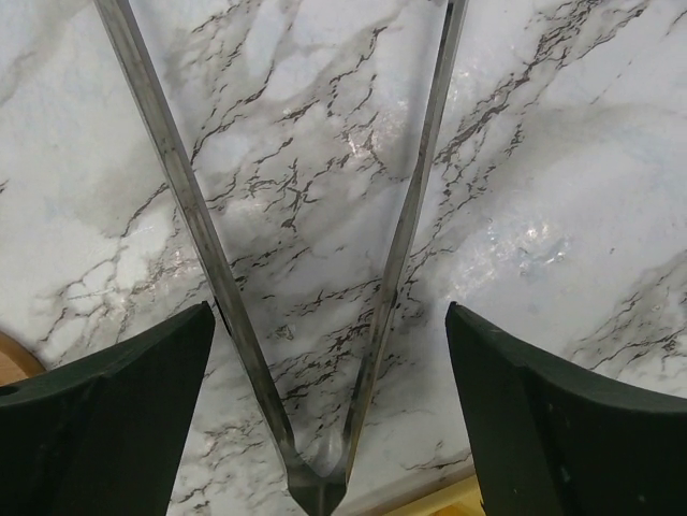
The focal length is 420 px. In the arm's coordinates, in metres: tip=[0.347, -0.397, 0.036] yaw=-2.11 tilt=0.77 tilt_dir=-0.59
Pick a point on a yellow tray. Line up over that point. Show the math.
Yellow tray: pixel (458, 499)
Spot straight below the gripper: (328, 306)
Gap right in the picture ~ 0.053 m
Gap up in the picture ~ -0.080 m
Picture right, in the arm's axes = (cos(yaw), sin(yaw)) = (cos(-2.11), sin(-2.11)) = (-0.513, -0.858)
Picture up, in the arm's axes = (-sin(yaw), cos(yaw)) = (0.858, -0.513)
Move = gap right * picture right + gap up * picture up = 0.053 * (-0.513, -0.858) + (-0.080) * (0.858, -0.513) = (-0.096, -0.004) m
Target = tip + move = (0.347, -0.397) + (-0.096, -0.004) = (0.251, -0.401) m
Length of the move = sqrt((-0.096)**2 + (-0.004)**2) = 0.096 m
Lined up before the move (within 0.02 m)? 0.096 >= 0.02, so no
